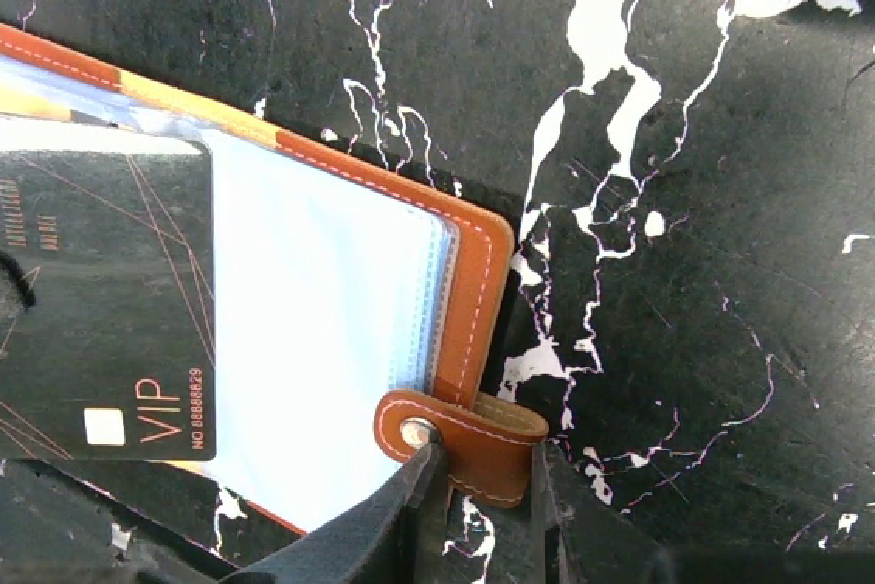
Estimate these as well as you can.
Straight-line range from the fingertips to the card holder seen at (489, 427): 0.010 m.
The lateral move that lines the hand up with the dark card seen at (83, 194) is 0.088 m to the left.
The camera sees the dark card seen at (83, 194) at a depth of 0.147 m.
